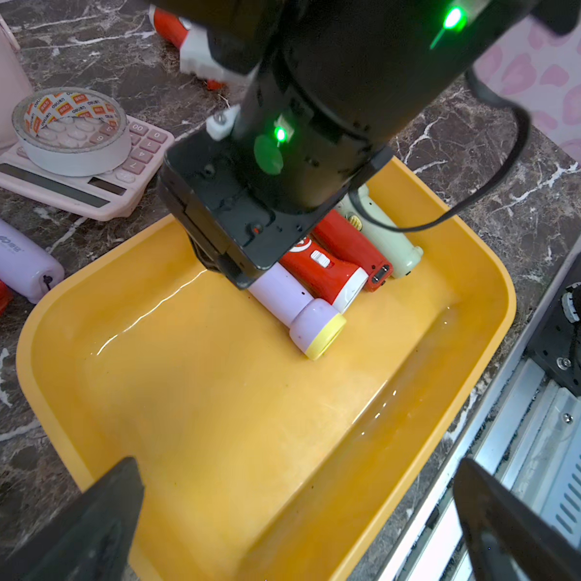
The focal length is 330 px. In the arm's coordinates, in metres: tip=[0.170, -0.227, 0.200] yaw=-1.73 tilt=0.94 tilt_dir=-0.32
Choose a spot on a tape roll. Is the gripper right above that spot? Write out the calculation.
Tape roll: pixel (72, 150)
Spot straight below the gripper: (247, 463)
Offset right in the picture ≈ -0.170 m
Offset up in the picture ≈ 0.228 m
Picture right, in the arm's axes = (cos(yaw), sin(yaw)) = (cos(-1.73), sin(-1.73)) = (-0.159, -0.987)
Picture up, in the arm's axes = (-sin(yaw), cos(yaw)) = (0.987, -0.159)
Move = offset right * picture right + offset up * picture up = -0.170 * (-0.159, -0.987) + 0.228 * (0.987, -0.159) = (0.252, 0.132) m
New position = tip + move = (0.170, -0.227) + (0.252, 0.132) = (0.422, -0.095) m
Length of the move = sqrt(0.252^2 + 0.132^2) = 0.284 m
Lined up (within 0.02 m)? 0.284 >= 0.02, so no
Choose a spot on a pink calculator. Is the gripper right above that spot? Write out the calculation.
Pink calculator: pixel (104, 196)
Spot straight below the gripper: (247, 463)
Offset right in the picture ≈ -0.145 m
Offset up in the picture ≈ 0.203 m
Picture right, in the arm's axes = (cos(yaw), sin(yaw)) = (cos(-1.73), sin(-1.73)) = (-0.159, -0.987)
Picture up, in the arm's axes = (-sin(yaw), cos(yaw)) = (0.987, -0.159)
Move = offset right * picture right + offset up * picture up = -0.145 * (-0.159, -0.987) + 0.203 * (0.987, -0.159) = (0.223, 0.111) m
New position = tip + move = (0.170, -0.227) + (0.223, 0.111) = (0.393, -0.116) m
Length of the move = sqrt(0.223^2 + 0.111^2) = 0.249 m
Lined up (within 0.02 m)? 0.249 >= 0.02, so no
